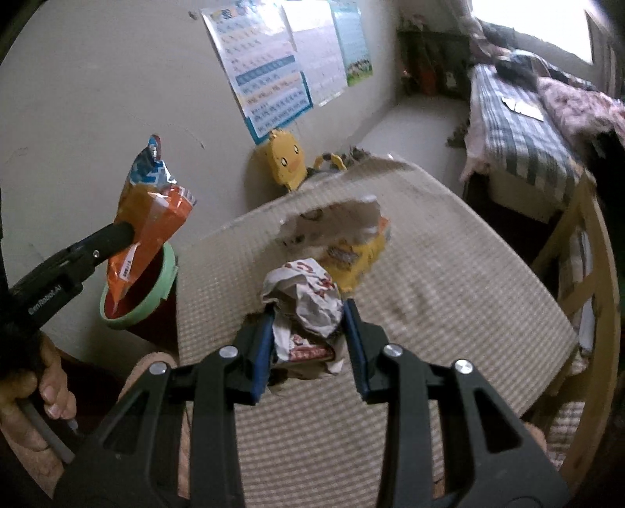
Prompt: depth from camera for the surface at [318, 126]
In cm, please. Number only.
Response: 108.5

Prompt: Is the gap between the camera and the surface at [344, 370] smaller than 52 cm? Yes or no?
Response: Yes

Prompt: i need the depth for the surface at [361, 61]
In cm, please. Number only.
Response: 117.8

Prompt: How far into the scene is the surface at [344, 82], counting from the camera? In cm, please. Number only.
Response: 112.2

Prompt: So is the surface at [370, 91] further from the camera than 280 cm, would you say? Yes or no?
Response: No

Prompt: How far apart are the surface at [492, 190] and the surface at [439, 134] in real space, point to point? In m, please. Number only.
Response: 1.133

